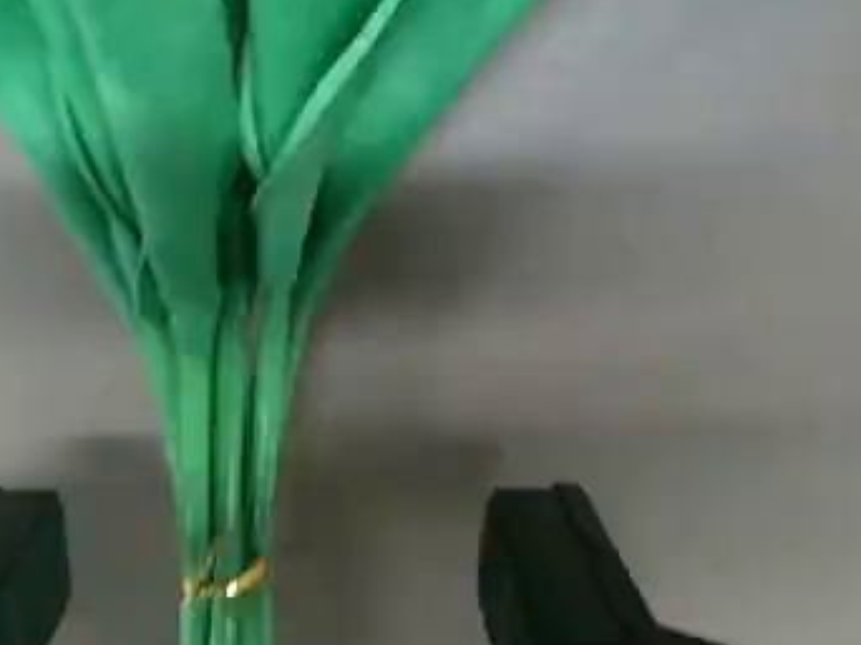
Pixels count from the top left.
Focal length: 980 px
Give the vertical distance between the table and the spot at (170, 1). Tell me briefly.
Its height is 6.5 cm.
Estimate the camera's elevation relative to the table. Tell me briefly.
It's 19.1 cm up.
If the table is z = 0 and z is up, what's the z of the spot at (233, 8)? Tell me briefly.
Its height is 5.7 cm.
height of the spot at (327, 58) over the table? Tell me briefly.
Its height is 5.2 cm.
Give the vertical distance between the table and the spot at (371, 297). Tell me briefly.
Its height is 0.0 cm.
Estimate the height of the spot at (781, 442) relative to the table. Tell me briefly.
It's 0.0 cm up.
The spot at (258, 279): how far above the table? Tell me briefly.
It's 3.6 cm up.
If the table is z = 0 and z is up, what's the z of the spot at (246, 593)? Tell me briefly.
Its height is 2.3 cm.
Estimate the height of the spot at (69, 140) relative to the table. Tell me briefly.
It's 4.6 cm up.
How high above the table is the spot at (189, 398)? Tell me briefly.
Its height is 3.2 cm.
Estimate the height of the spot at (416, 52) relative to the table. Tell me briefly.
Its height is 4.1 cm.
